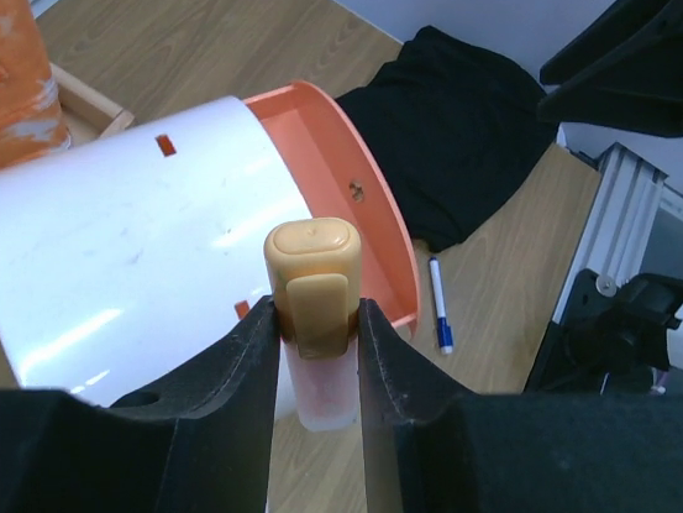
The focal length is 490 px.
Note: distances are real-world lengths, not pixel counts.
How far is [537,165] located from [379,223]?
431 mm

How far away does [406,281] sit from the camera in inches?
12.33

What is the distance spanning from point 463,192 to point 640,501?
0.585 metres

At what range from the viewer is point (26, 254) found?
237 mm

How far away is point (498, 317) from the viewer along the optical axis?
0.568 m

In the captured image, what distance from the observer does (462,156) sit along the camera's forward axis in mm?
614

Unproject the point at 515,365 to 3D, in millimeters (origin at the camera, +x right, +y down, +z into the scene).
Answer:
(199, 124, 554)

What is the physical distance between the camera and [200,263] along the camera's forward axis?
0.832 feet

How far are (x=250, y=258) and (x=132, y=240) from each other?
0.061 m

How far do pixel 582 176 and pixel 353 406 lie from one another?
2.025 ft

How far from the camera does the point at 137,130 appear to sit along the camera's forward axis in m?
0.294

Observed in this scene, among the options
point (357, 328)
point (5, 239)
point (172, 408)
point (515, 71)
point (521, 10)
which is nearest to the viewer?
point (172, 408)

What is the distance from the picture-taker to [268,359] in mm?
111

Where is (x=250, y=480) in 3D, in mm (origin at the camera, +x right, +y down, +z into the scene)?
(-17, 41, 90)

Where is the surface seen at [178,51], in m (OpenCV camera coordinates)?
(-0.198, -0.249, 0.579)

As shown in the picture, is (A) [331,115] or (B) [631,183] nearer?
(A) [331,115]

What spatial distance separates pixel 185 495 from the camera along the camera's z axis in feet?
0.194

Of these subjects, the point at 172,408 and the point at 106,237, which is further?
the point at 106,237

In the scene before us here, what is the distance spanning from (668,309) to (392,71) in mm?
409

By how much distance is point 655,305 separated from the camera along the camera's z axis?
1.484 feet

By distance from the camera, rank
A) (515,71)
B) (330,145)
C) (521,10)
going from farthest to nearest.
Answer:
(515,71) → (521,10) → (330,145)

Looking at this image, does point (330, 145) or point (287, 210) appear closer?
point (287, 210)

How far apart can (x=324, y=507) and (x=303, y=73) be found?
1.626 feet
